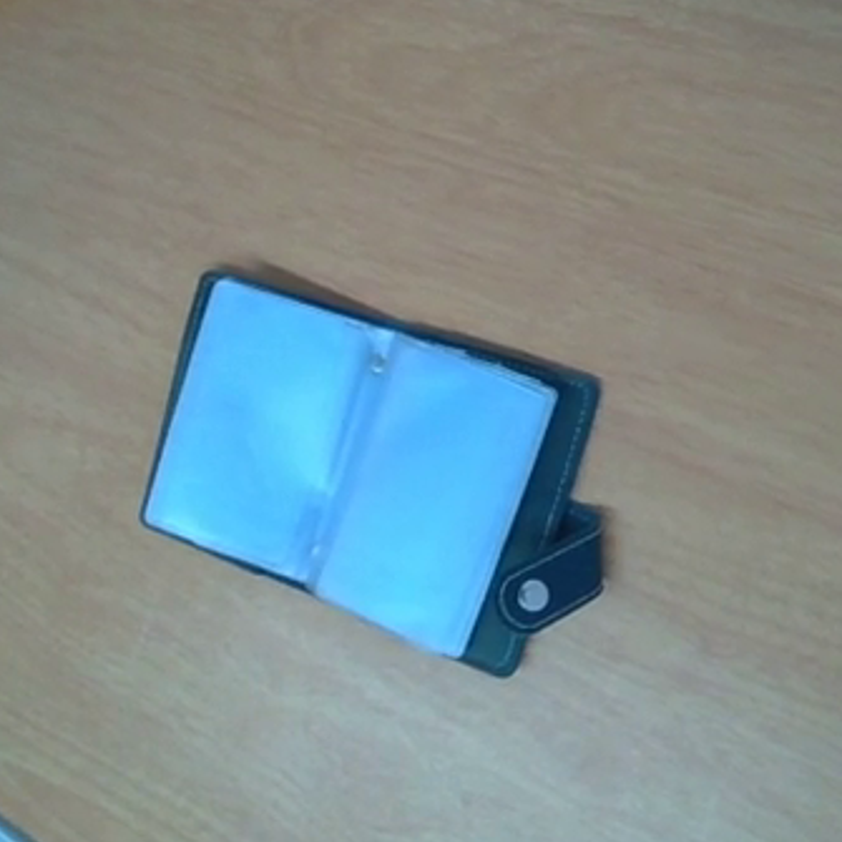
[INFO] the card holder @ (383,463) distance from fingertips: 9.7 in
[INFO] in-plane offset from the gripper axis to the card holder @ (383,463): left 0.5 in, down 4.2 in
